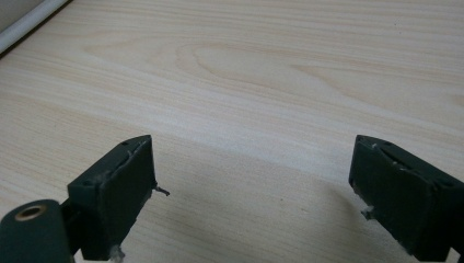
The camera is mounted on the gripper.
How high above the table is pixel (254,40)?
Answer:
0.0 centimetres.
